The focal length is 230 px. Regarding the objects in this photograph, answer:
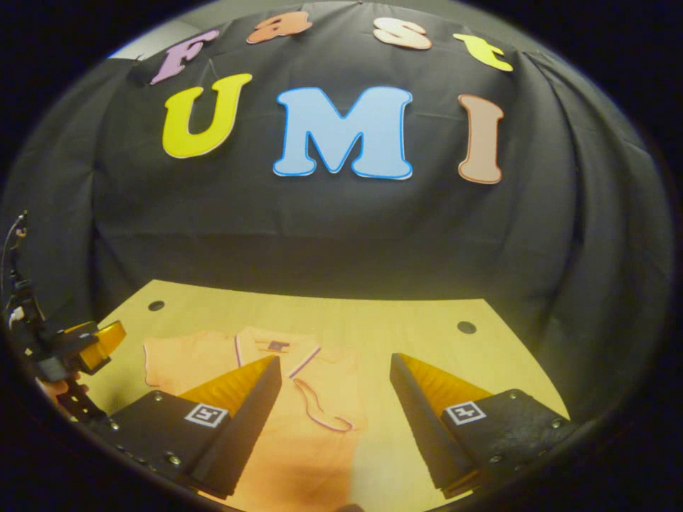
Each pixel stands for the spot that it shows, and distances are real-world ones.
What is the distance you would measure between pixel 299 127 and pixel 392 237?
1.312 feet

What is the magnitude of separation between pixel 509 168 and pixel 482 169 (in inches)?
4.24

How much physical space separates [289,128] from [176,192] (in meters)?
0.38

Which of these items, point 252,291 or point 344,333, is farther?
point 252,291

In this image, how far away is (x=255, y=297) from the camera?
22.50 inches

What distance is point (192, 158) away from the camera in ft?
1.56

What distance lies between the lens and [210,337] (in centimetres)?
39.4

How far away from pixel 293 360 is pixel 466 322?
436 mm

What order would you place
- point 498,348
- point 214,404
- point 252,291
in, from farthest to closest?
point 252,291
point 498,348
point 214,404

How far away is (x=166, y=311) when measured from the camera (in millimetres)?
446

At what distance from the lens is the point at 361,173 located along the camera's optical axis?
52.0 centimetres

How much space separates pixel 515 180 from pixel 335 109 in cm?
54.5

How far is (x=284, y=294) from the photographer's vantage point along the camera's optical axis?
626mm

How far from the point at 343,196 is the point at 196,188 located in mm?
409

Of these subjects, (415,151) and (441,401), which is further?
(415,151)

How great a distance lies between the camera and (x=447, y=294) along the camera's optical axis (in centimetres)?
62.9

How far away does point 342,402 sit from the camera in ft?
0.94

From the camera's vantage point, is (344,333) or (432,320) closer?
(344,333)

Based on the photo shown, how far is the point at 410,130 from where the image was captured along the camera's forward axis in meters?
0.47

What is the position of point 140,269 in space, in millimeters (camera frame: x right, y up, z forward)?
(-746, -48, 594)

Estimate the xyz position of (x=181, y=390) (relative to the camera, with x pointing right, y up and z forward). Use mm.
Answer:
(-274, -260, 249)

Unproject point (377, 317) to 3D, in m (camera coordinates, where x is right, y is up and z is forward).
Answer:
(0.088, -0.169, 0.530)

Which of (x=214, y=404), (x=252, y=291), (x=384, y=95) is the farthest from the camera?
(x=252, y=291)
